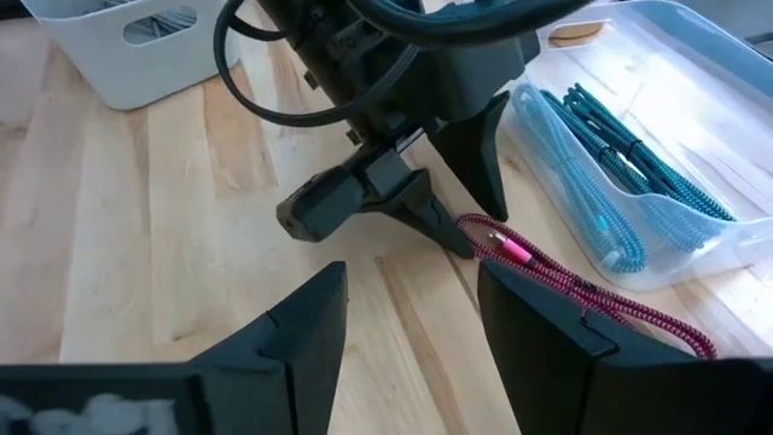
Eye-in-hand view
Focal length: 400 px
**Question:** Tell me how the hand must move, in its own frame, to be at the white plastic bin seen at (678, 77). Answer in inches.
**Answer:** right by 10.7 inches, then up by 1.9 inches, then forward by 12.0 inches

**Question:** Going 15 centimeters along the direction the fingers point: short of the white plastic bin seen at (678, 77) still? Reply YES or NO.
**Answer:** YES

